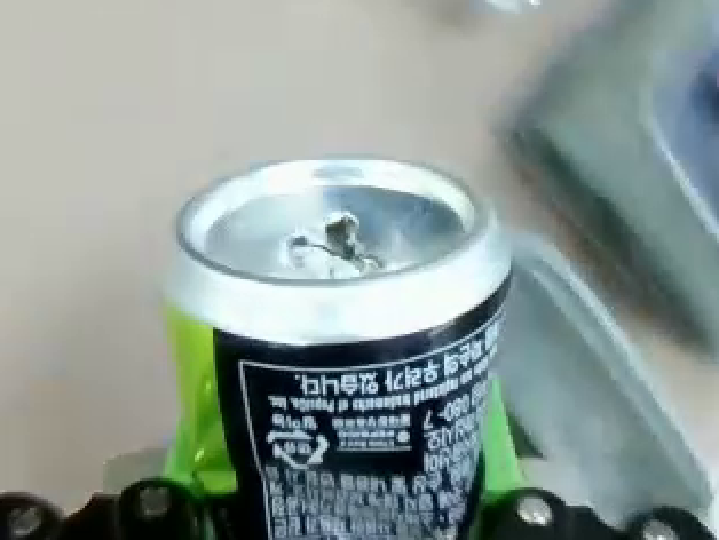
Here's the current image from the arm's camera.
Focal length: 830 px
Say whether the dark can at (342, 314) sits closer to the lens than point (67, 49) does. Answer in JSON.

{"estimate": true}

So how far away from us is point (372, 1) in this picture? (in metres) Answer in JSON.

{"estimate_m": 0.428}

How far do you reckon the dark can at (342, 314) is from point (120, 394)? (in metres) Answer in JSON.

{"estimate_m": 0.315}

